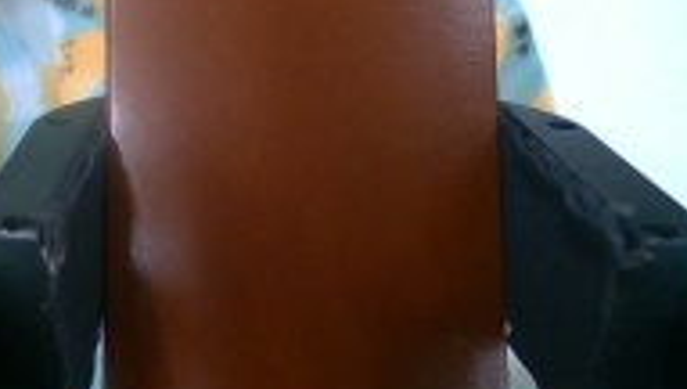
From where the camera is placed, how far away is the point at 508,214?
0.090 m

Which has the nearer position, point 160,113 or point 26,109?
point 160,113

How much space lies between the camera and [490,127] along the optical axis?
9.2cm

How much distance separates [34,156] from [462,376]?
51mm

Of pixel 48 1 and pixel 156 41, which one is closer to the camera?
pixel 156 41

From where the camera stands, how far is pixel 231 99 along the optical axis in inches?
3.41

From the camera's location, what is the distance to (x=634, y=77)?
32.2 cm

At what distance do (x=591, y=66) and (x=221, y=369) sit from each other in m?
0.262

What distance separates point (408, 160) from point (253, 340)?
0.026m

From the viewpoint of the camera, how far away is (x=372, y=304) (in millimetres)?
86

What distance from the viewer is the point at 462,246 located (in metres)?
0.089

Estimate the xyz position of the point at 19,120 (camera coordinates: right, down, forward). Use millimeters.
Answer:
(-102, -23, 233)

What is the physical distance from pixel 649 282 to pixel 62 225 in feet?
0.168

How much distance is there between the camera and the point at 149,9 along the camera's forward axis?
8.7cm

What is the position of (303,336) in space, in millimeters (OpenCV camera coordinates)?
(-5, 15, 86)

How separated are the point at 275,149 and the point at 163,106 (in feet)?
0.045

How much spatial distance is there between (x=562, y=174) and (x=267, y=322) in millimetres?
34

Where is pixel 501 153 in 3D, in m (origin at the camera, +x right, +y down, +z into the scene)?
(0.017, -0.005, 0.092)

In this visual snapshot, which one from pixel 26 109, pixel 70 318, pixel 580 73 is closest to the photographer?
pixel 70 318

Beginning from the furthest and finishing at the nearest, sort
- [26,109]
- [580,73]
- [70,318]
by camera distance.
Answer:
[580,73], [26,109], [70,318]

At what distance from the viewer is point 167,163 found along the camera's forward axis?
0.283 ft

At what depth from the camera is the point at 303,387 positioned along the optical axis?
87 mm
